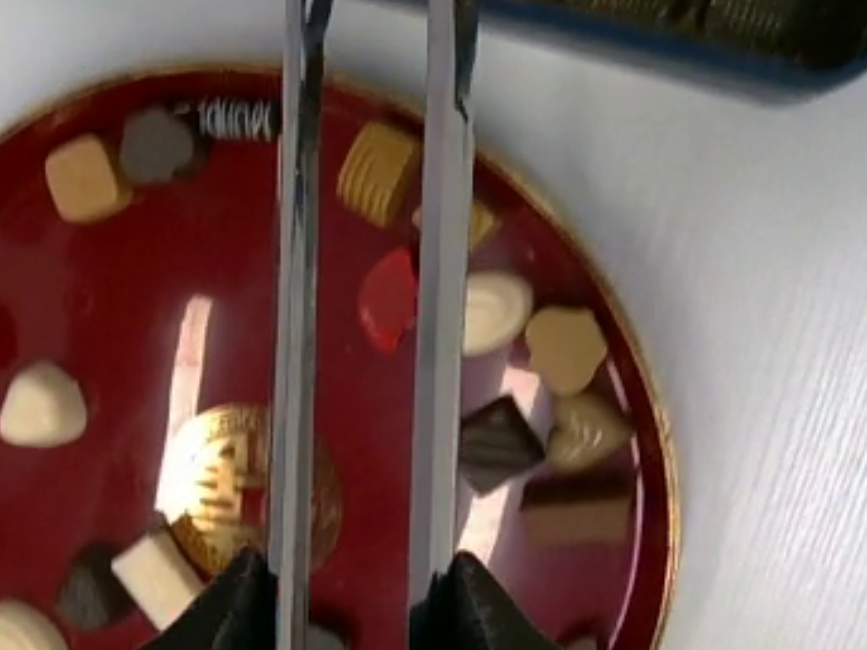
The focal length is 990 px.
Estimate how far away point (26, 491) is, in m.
0.390
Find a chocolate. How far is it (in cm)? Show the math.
Pixel: (499, 448)
Opposite edges: (475, 411), (512, 477)
Size in the image = sqrt((512 - 475)**2 + (477 - 411)**2) = 76 px
True size ~ 2.5 cm
Distance from the camera = focal length * true size / size in the image = 990 * 2.5 / 76 = 32.6 cm
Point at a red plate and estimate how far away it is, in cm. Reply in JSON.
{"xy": [150, 302], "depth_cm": 35.5}
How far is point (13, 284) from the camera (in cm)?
36.7
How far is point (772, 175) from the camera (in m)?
0.299
